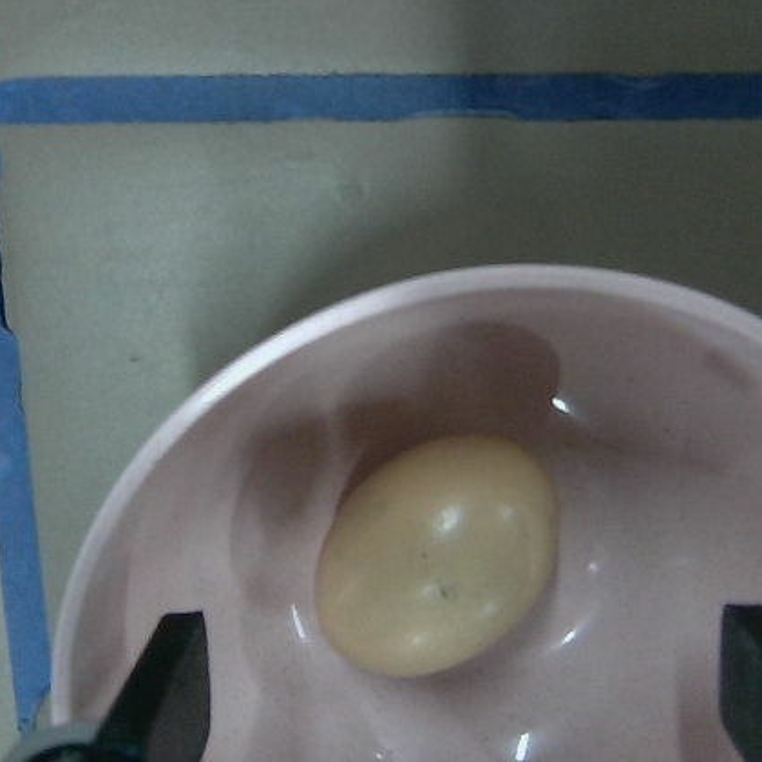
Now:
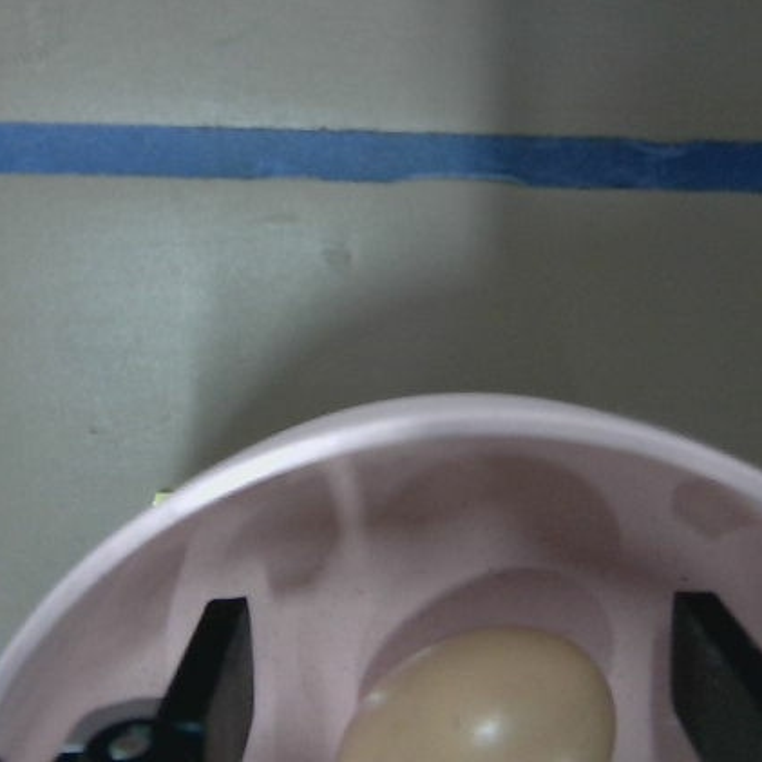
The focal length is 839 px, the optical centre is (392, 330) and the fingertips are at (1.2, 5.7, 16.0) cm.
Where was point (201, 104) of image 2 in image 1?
[224, 54]
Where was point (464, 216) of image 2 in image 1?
[463, 149]
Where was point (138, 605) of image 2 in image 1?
[177, 509]
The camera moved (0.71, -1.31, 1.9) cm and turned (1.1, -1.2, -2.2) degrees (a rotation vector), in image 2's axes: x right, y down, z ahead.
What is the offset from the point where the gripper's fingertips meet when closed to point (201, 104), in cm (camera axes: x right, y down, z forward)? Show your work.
In image 1: (224, 54)
Lens distortion: small
Corrected for the turn = (224, 54) rotated by (-1.1, 1.2, 2.2) degrees = (253, 67)
Shift in x = 253 - 201 = 52 px
Pixels from centre = 253 - 392 = -139 px
Depth = (focal length * move right - pixels from centre * move ahead) / shift = (839 * 0.71 - (-139) * 1.9) / 52 = (595.69 - (-264.1)) / 52 = 859.79 / 52 = 16.5 cm
Right of the camera = (x - centre x) * depth / focal length = (201 - 392) * 16.5 / 839 = -3.8 cm
Down from the camera = (y - centre y) * depth / focal length = (104 - 330) * 16.5 / 839 = -4.4 cm
Offset = (right, down, depth) - fingertips = (-3.8, -4.4, 16.5) - (1.2, 5.7, 16.0) = (-5.0, -10.1, 0.5) cm
Would closing now pinch that exact spot? no
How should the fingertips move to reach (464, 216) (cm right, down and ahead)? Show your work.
In image 1: (463, 149)
Lens distortion: small
Corrected for the turn = (463, 149) rotated by (-1.1, 1.2, 2.2) degrees = (487, 169)
Shift in y = 169 - 216 = -47 px
Pixels from centre = 169 - 330 = -161 px
Depth = (focal length * move down - pixels from centre * move ahead) / shift = (839 * (-1.31) - (-161) * 1.9) / (-47) = (-1099.09 - (-305.9)) / (-47) = -793.19 / (-47) = 16.9 cm
Right of the camera = (x - centre x) * depth / focal length = (464 - 392) * 16.9 / 839 = 1.5 cm
Down from the camera = (y - centre y) * depth / focal length = (216 - 330) * 16.9 / 839 = -2.3 cm
Offset = (right, down, depth) - fingertips = (1.5, -2.3, 16.9) - (1.2, 5.7, 16.0) = (0.3, -8.0, 0.9) cm
Would closing now pinch that exact spot? no
